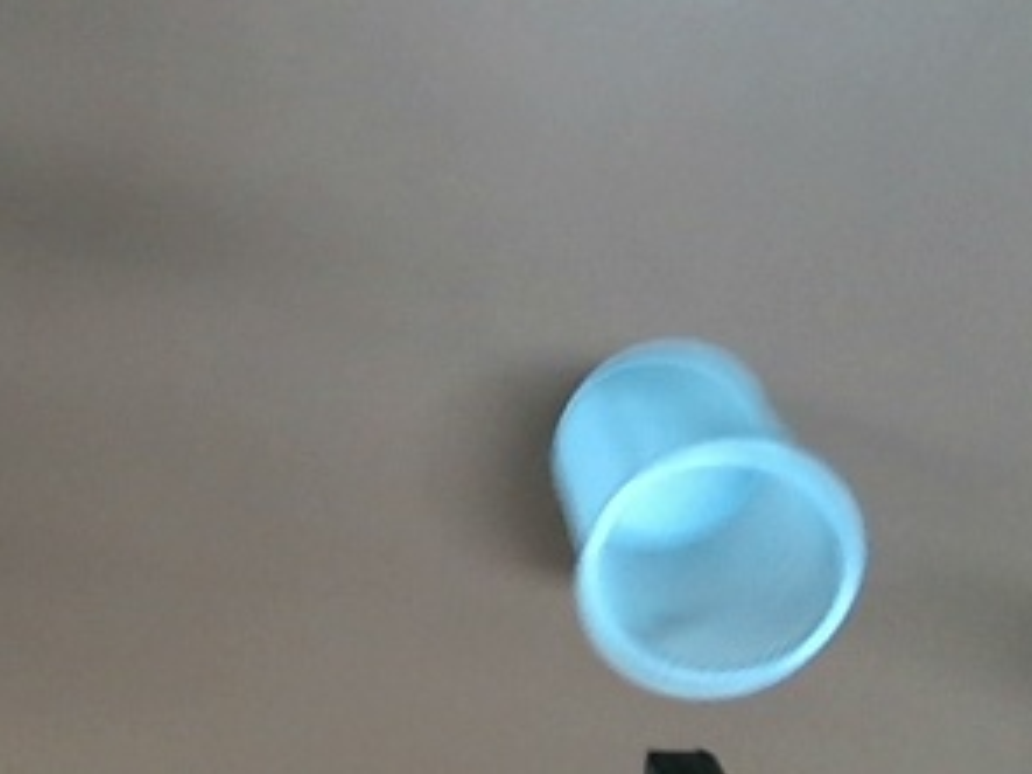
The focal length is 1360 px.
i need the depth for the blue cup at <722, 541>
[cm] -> 51.0 cm.
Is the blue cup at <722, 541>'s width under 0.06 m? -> Nope
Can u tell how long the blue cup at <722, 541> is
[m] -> 0.121 m or so.
